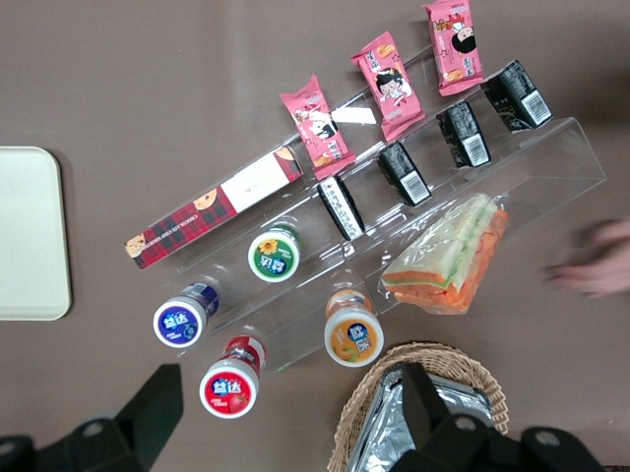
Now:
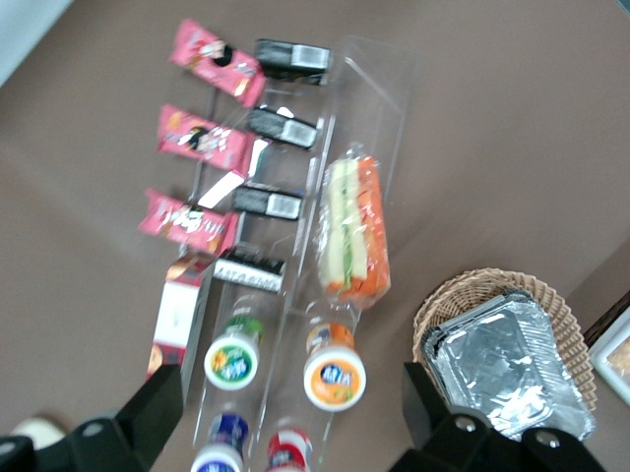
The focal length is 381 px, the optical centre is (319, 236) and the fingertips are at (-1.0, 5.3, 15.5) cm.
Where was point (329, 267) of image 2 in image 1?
[440, 262]
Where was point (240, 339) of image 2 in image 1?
[296, 248]
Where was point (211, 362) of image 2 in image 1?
[260, 243]
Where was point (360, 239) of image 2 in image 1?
[470, 263]
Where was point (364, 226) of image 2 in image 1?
[476, 256]
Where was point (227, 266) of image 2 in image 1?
[334, 188]
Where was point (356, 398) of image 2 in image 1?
[355, 365]
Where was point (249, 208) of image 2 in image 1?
[393, 165]
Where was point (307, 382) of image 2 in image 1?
[333, 323]
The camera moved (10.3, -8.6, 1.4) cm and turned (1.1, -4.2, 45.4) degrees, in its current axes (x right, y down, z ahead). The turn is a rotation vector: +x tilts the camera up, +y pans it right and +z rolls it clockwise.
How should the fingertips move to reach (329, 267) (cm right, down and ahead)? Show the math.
Same point in image 1: (440, 262)
Lens distortion: small
Without the rotation = (440, 262) rotated by (-1.1, 4.2, -45.4) degrees = (453, 162)
Shift in x = 453 - 329 = 124 px
Pixels from centre = 453 - 319 = 134 px
Depth = (focal length * move right - pixels from centre * move ahead) / shift = (381 * 10.3 - 134 * 1.4) / 124 = (3924.3 - 187.6) / 124 = 3736.7 / 124 = 30.1 cm
Right of the camera = (x - centre x) * depth / focal length = (329 - 319) * 30.1 / 381 = 0.8 cm
Down from the camera = (y - centre y) * depth / focal length = (267 - 236) * 30.1 / 381 = 2.4 cm
Offset = (right, down, depth) - fingertips = (0.8, 2.4, 30.1) - (-1.0, 5.3, 15.5) = (1.8, -2.9, 14.6) cm
If I closed now, would that point be between the fingertips? no
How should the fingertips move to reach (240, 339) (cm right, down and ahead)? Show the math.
Same point in image 1: (296, 248)
Lens distortion: small
Without the rotation = (296, 248) rotated by (-1.1, 4.2, -45.4) degrees = (339, 257)
Shift in x = 339 - 240 = 99 px
Pixels from centre = 339 - 319 = 20 px
Depth = (focal length * move right - pixels from centre * move ahead) / shift = (381 * 10.3 - 20 * 1.4) / 99 = (3924.3 - 28) / 99 = 3896.3 / 99 = 39.4 cm
Right of the camera = (x - centre x) * depth / focal length = (240 - 319) * 39.4 / 381 = -8.2 cm
Down from the camera = (y - centre y) * depth / focal length = (339 - 236) * 39.4 / 381 = 10.7 cm
Offset = (right, down, depth) - fingertips = (-8.2, 10.7, 39.4) - (-1.0, 5.3, 15.5) = (-7.2, 5.4, 23.9) cm
If I closed now, would that point be between the fingertips? no
